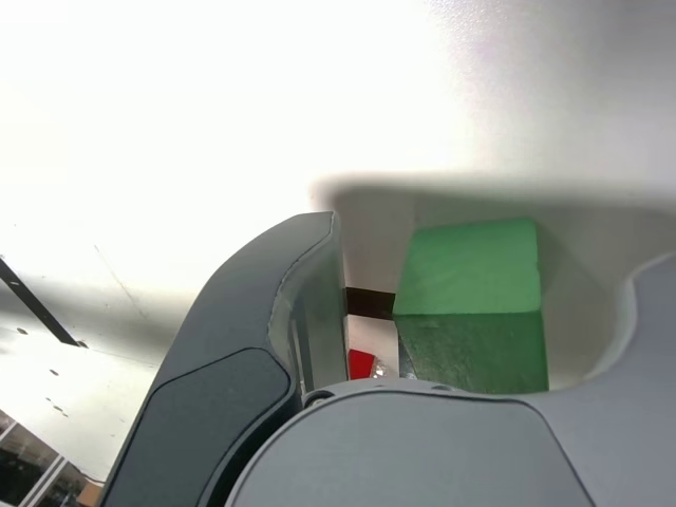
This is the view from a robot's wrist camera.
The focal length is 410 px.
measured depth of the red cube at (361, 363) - 21 centimeters
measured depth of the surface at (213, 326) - 8 centimeters
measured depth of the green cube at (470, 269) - 12 centimeters
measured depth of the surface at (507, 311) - 11 centimeters
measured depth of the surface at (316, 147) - 14 centimeters
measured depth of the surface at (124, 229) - 20 centimeters
